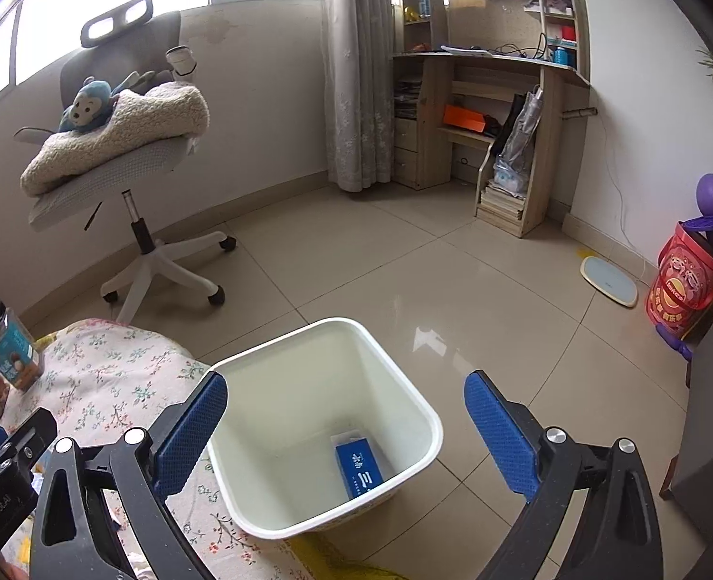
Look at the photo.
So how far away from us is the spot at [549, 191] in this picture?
106.1 centimetres.
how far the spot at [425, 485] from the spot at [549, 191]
125.8 centimetres.
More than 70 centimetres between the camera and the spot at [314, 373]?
Nope.
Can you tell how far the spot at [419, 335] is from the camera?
70.5 centimetres.
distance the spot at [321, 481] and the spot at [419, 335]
41.3 centimetres.
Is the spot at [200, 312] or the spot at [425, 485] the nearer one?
The spot at [425, 485].
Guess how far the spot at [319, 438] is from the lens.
48.9 centimetres.
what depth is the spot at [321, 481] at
43.0 centimetres.
